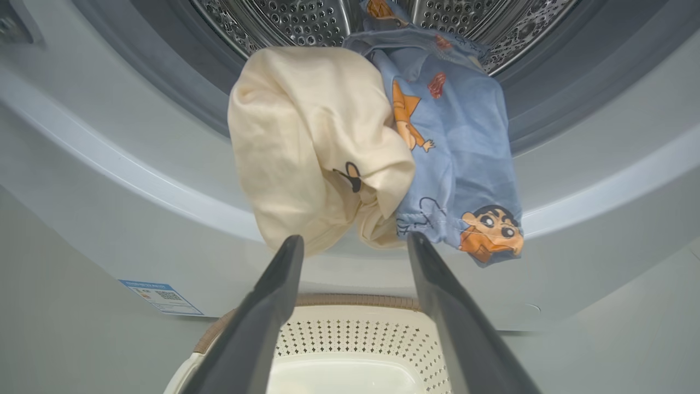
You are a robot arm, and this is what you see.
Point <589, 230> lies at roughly 16.7 cm from the camera.
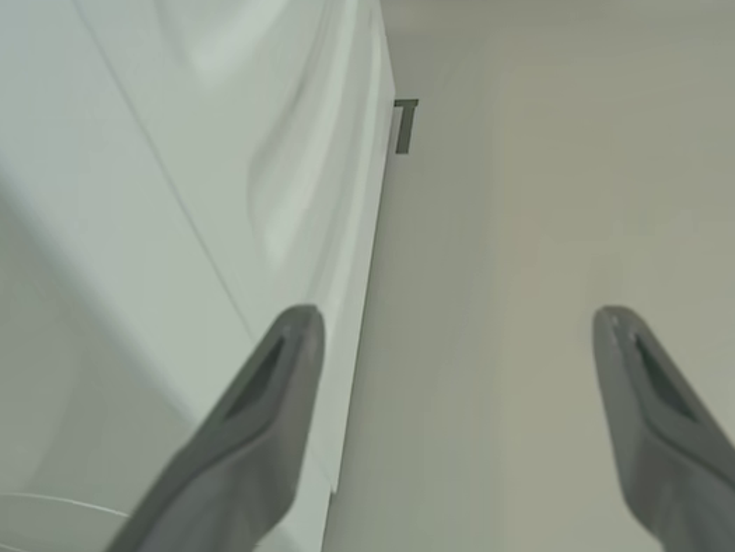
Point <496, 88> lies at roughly 69.0 cm from the camera.
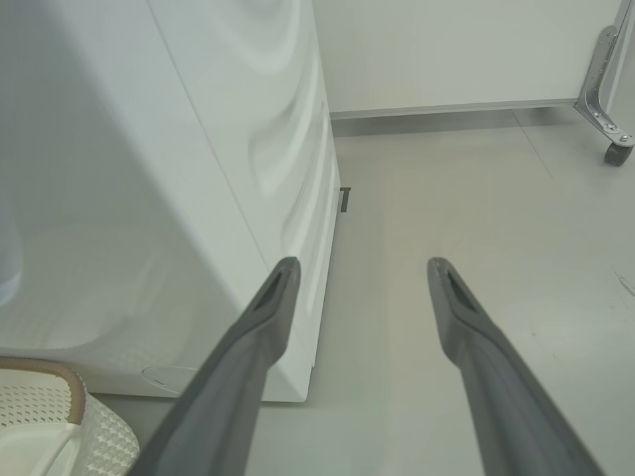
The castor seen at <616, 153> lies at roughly 61.9 cm from the camera.
